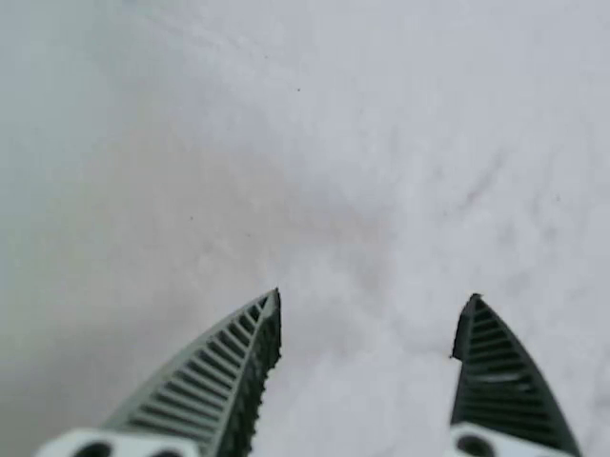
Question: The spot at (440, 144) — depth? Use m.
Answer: 0.161

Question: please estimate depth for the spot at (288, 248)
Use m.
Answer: 0.161

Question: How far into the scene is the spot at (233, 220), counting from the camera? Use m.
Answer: 0.163

